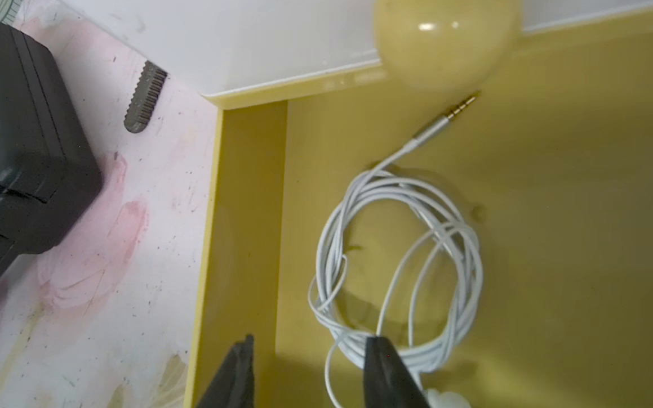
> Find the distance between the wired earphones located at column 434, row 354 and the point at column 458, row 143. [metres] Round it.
Roughly 0.08 metres.
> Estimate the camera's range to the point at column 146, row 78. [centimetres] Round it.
Estimated at 26 centimetres.
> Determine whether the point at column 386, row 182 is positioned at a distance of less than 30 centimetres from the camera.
Yes.
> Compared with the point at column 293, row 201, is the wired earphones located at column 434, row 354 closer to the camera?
Yes.
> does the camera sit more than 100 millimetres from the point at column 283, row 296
Yes.
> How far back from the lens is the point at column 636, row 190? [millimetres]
144 millimetres or so.
